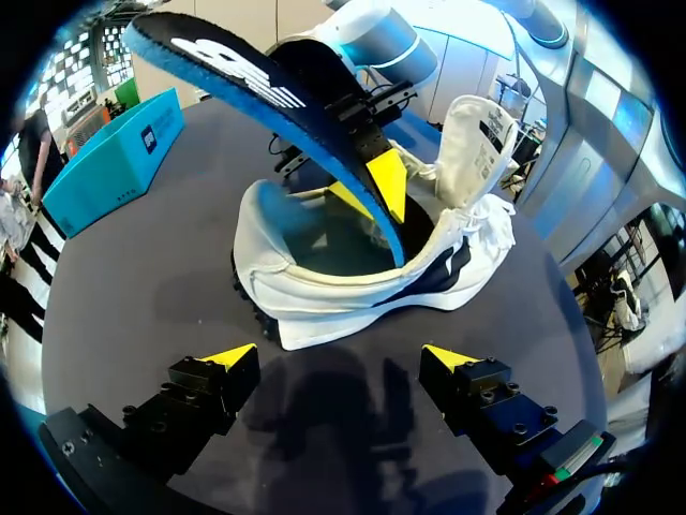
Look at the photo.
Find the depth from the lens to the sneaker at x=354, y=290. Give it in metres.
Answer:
roughly 0.128 metres
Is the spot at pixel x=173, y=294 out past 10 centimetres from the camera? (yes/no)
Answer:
yes
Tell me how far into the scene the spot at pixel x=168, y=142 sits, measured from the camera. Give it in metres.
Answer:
roughly 0.371 metres
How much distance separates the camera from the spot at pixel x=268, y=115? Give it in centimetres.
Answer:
roughly 5.8 centimetres
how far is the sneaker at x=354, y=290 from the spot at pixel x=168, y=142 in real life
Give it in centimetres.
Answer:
roughly 57.9 centimetres
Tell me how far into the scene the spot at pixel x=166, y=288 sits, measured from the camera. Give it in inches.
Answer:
roughly 7.7 inches
